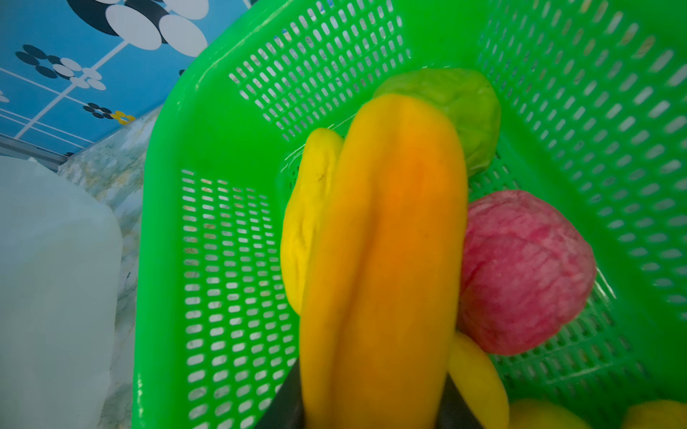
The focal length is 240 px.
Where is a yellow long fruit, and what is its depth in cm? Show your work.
Location: (305, 222)
Edges: (286, 292), (326, 129)
Size in the image = sqrt((326 - 286)**2 + (292 - 129)**2) = 168 px
Actual size ~ 10.7 cm
Depth = focal length * actual size / size in the image = 240 * 10.7 / 168 = 15.3 cm
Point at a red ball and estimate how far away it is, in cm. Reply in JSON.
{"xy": [521, 270], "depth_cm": 9.6}
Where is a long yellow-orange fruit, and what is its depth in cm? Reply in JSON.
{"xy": [387, 242], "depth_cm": 6.4}
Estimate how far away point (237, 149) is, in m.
0.21
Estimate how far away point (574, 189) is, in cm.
13.9
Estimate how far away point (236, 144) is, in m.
0.20
